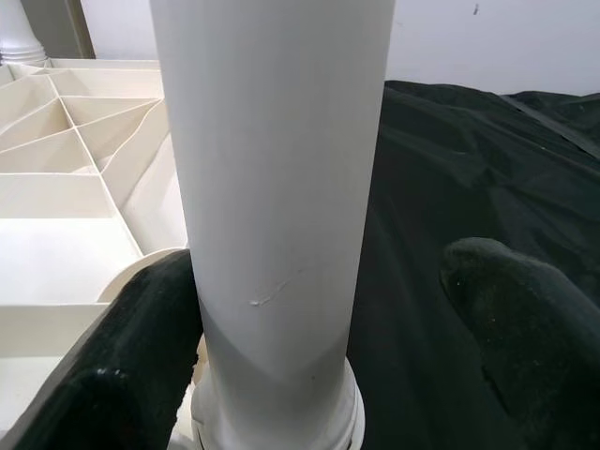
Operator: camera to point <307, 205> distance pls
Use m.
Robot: 0.060
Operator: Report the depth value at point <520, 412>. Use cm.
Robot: 6.5
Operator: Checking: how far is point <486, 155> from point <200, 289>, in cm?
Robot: 33.2
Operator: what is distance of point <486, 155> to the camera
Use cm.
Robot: 33.9
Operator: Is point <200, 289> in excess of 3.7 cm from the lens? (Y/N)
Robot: Y
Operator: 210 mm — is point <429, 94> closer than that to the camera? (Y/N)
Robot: N
